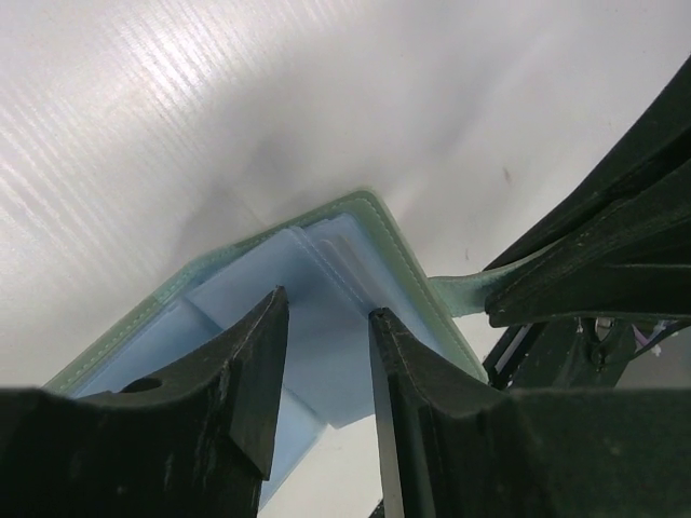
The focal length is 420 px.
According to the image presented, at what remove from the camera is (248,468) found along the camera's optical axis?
88 millimetres

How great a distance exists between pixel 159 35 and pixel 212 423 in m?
0.147

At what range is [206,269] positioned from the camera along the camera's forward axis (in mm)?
166

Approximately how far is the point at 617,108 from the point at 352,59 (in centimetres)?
27.2

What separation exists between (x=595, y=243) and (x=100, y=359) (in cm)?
16.5

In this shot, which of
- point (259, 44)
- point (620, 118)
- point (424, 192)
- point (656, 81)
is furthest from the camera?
point (656, 81)

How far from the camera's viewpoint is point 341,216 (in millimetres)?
133

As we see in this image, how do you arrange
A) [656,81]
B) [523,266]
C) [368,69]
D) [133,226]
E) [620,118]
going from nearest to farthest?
[523,266]
[133,226]
[368,69]
[620,118]
[656,81]

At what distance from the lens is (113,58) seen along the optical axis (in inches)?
5.72

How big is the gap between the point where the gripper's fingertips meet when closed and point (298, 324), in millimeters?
13

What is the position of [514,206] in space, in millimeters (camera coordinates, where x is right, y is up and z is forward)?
(111, 38, 281)

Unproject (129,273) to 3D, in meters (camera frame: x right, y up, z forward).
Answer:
(-0.080, -0.003, 0.154)

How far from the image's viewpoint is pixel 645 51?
0.370 m

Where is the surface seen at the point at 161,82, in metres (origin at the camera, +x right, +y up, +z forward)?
(-0.069, 0.067, 0.154)

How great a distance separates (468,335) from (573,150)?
0.170 metres

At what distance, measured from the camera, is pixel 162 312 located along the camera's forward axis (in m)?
0.155

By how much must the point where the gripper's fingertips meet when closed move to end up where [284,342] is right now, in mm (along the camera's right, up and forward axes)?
(-14, -7, -11)

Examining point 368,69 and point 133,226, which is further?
point 368,69

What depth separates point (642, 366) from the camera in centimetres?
41.6

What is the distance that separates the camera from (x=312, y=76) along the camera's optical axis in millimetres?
189

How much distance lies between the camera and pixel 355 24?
199mm

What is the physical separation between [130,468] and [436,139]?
0.222 m

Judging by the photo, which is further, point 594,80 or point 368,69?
point 594,80

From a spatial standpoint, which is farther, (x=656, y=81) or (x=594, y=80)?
(x=656, y=81)

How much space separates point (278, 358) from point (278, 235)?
0.038 m

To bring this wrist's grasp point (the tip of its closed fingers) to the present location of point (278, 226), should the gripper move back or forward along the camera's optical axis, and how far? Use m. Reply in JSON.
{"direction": "forward", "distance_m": 0.034}

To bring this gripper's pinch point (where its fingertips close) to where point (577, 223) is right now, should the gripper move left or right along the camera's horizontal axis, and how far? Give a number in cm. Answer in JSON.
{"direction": "right", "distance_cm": 7.2}
